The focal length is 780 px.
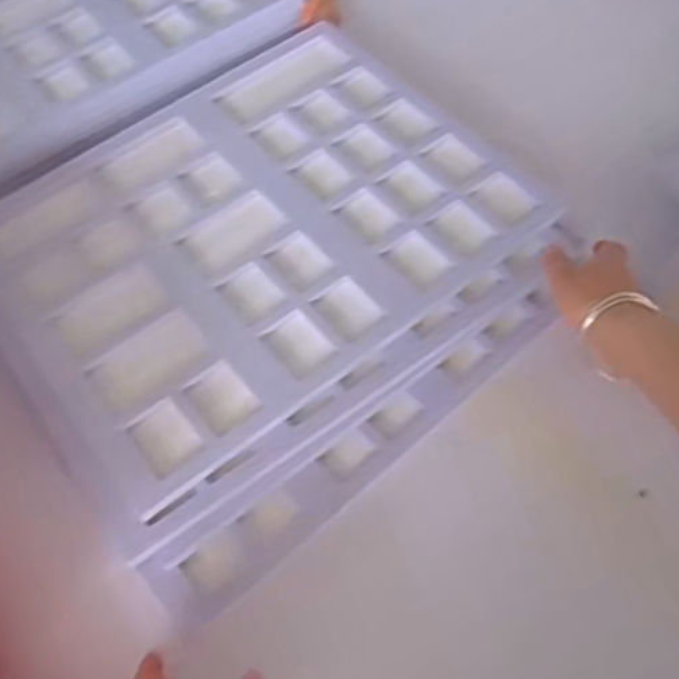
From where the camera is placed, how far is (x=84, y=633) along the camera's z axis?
0.53 metres

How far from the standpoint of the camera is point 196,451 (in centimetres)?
56.5

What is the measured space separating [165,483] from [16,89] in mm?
428

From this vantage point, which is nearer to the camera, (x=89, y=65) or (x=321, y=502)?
(x=321, y=502)

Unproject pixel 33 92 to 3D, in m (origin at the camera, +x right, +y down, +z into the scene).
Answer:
(-0.291, -0.235, 0.740)

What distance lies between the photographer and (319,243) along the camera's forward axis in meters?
0.66

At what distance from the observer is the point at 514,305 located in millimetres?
647

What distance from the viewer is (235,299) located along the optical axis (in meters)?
0.63

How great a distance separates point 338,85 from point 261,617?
49.4 cm

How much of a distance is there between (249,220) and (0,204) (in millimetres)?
219

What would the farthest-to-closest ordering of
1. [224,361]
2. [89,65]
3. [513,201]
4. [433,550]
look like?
[89,65], [513,201], [224,361], [433,550]

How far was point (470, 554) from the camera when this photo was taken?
53.6 cm

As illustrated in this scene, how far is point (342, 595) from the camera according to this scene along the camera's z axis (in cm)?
53.3

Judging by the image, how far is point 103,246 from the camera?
671 mm

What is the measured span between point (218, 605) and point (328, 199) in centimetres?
34.7

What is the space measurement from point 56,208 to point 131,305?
0.425 ft

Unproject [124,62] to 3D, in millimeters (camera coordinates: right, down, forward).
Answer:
(-210, -270, 758)

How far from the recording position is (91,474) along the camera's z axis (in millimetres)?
569

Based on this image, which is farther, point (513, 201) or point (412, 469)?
point (513, 201)

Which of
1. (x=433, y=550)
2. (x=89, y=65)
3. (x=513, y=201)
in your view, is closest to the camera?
(x=433, y=550)

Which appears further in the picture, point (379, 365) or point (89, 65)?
point (89, 65)

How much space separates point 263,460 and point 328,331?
11.4 cm

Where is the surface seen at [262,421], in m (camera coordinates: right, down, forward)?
(-0.057, 0.061, 0.577)
